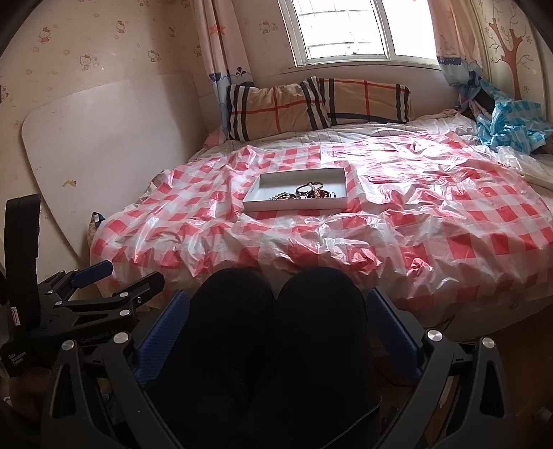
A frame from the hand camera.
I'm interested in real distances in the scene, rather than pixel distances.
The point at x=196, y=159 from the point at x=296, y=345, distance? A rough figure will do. 52 inches.
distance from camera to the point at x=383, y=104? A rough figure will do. 43 inches.
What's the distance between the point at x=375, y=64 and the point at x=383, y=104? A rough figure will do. 13 inches.
